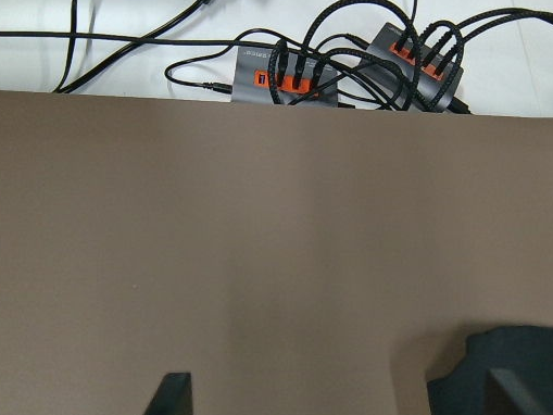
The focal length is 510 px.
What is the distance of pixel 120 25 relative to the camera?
45.0cm

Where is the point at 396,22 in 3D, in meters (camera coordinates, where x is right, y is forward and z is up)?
(0.122, 0.508, 0.189)

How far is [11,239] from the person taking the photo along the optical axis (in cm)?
31.2

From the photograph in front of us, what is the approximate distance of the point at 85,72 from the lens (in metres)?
0.427

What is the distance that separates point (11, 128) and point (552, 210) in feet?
1.287

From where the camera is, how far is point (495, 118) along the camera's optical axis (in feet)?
1.315

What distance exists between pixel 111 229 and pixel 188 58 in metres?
0.193

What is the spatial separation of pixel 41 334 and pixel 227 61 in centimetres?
27.3

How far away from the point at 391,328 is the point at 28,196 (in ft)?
0.808

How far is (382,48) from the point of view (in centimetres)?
46.1

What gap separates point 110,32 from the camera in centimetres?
44.6

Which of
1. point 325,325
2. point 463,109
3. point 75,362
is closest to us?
point 75,362

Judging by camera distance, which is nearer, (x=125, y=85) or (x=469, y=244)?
(x=469, y=244)

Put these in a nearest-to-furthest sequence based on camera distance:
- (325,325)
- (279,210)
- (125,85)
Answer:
(325,325) → (279,210) → (125,85)

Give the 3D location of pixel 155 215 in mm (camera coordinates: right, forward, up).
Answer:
(-78, 332, -5)

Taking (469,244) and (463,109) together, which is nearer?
(469,244)

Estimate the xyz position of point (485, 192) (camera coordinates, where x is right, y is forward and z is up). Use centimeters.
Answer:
(15.8, 37.8, 1.1)

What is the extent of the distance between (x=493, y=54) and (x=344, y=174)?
0.270m

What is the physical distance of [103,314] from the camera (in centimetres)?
30.5

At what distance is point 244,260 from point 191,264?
0.111ft

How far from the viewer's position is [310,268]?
33.6 centimetres

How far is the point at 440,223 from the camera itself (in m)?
0.363

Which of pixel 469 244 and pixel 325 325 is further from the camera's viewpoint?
pixel 469 244
